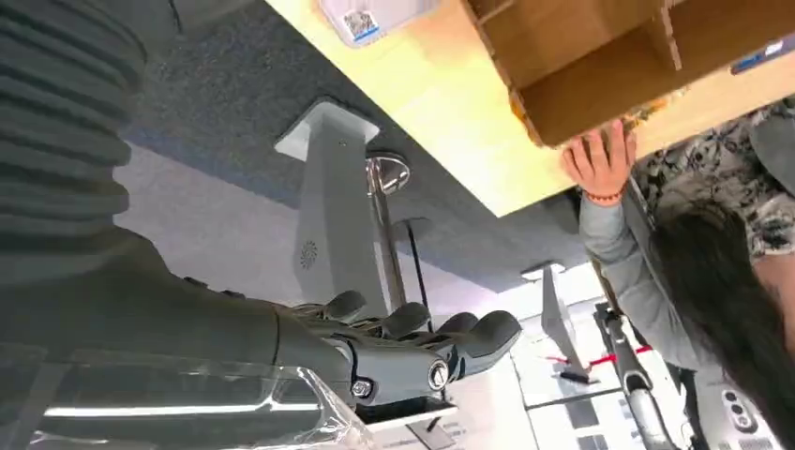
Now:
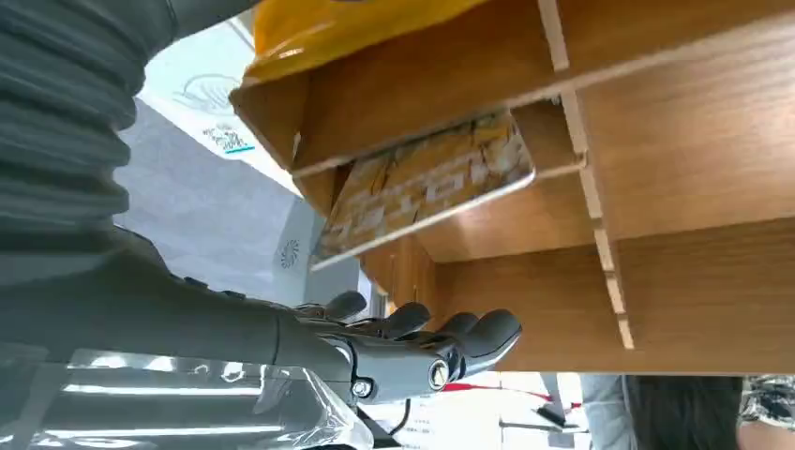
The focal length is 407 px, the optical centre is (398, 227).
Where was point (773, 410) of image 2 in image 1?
[774, 242]
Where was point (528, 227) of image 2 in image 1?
[586, 29]
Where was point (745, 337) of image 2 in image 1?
[753, 32]
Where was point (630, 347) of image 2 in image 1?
[681, 69]
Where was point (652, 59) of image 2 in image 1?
out of view
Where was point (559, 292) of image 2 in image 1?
[619, 66]
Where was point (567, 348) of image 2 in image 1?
[638, 92]
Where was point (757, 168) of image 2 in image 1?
out of view
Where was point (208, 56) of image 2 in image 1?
out of view
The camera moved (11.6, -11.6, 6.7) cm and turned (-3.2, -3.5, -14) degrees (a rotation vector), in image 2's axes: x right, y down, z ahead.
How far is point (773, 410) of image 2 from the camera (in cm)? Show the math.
Same point in image 1: (774, 242)
Lens distortion: small
Without the rotation = (774, 242) rotated by (3.2, 3.5, 14) degrees = (807, 318)
Shift in y = 318 - 410 = -92 px
Pixels from centre = 318 - 227 = 91 px
Depth = (focal length * move down - pixels from centre * move ahead) / shift = (407 * (-11.6) - 91 * 6.7) / (-92) = (-4721.2 - 609.7) / (-92) = -5330.9 / (-92) = 57.9 cm
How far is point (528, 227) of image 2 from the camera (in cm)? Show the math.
Same point in image 1: (586, 29)
Lens distortion: small
Without the rotation = (586, 29) rotated by (3.2, 3.5, 14) degrees = (671, 51)
Shift in y = 51 - 227 = -176 px
Pixels from centre = 51 - 227 = -176 px
Depth = (focal length * move down - pixels from centre * move ahead) / shift = (407 * (-11.6) - (-176) * 6.7) / (-176) = (-4721.2 - (-1179.2)) / (-176) = -3542 / (-176) = 20.1 cm
